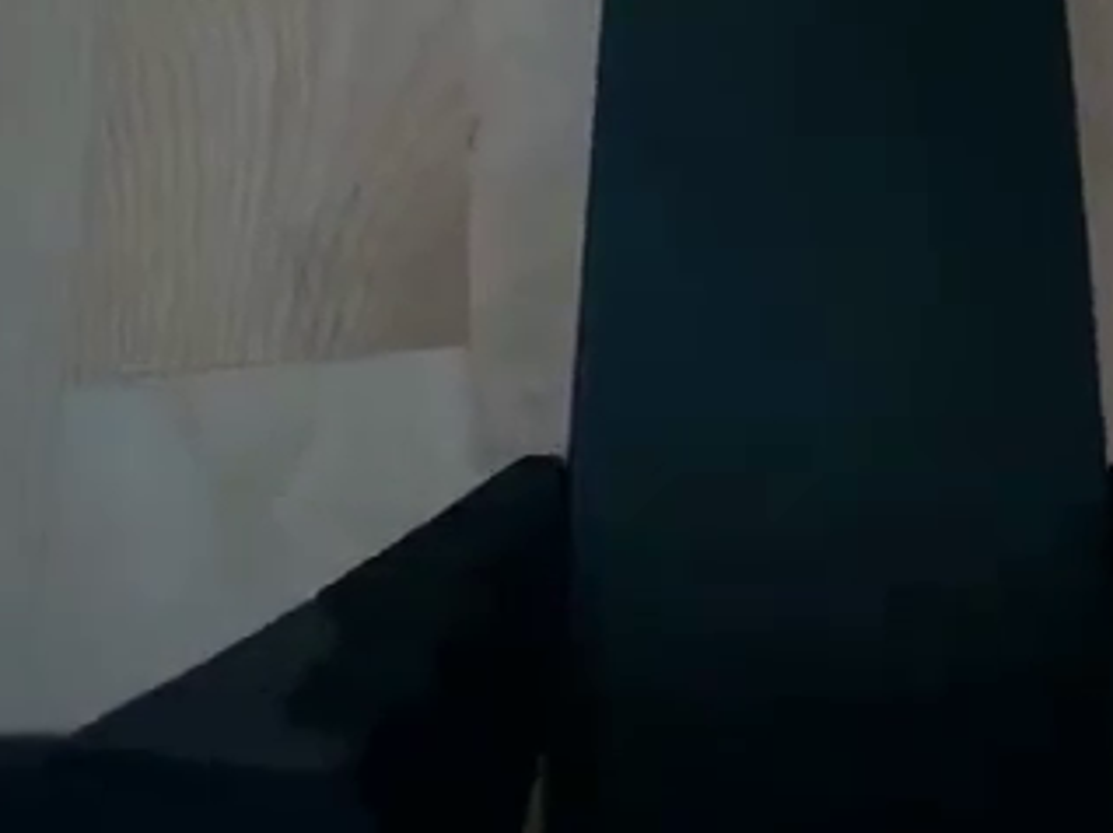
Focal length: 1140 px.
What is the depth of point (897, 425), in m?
0.095
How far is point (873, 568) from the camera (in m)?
0.091
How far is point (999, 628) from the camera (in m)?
0.090
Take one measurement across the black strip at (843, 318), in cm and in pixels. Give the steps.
Actual span ≈ 4.4 cm
Opposite edges: (582, 318), (1090, 318)
Apparent span = 1090 - 582 = 508 px
